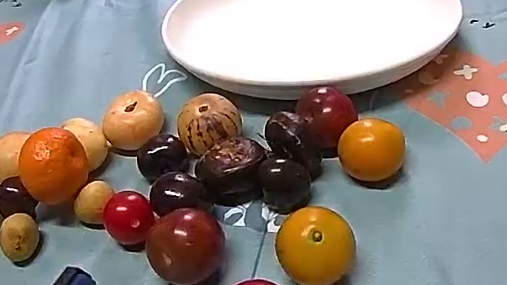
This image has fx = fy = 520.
<question>Starting from the yellow-orange fruit near (314, 245), which way in the image do you go to reach the empty white plate near (312, 21): up or down?
A. down B. up</question>
<answer>B. up</answer>
<question>The dark red plum is the target. Which way does the yellow-orange fruit near (314, 245) have to move in the image to reach it, right or left?
A. right B. left</question>
<answer>B. left</answer>
<question>which direction does the empty white plate near (312, 21) need to be dragged to reach the dark red plum, right or left?
A. right B. left</question>
<answer>B. left</answer>
<question>Looking at the frame, which way is the empty white plate near (312, 21) from the dark red plum, up or down?
A. down B. up</question>
<answer>B. up</answer>
<question>Is the yellow-orange fruit near (314, 245) thinner than 68 millimeters in width?
A. Yes B. No</question>
<answer>A. Yes</answer>
